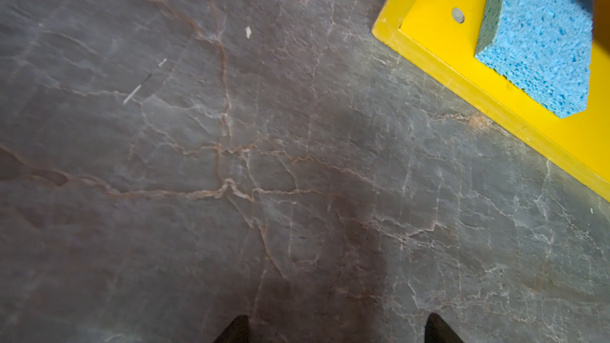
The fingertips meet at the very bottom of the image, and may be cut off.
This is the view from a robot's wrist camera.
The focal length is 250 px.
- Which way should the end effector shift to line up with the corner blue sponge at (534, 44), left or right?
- Right, as far as I can tell.
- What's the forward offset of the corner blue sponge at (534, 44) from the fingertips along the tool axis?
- Still 10.4 centimeters.
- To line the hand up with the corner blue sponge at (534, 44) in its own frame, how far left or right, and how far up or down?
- The gripper should go 11.9 centimeters right and 9.3 centimeters up.
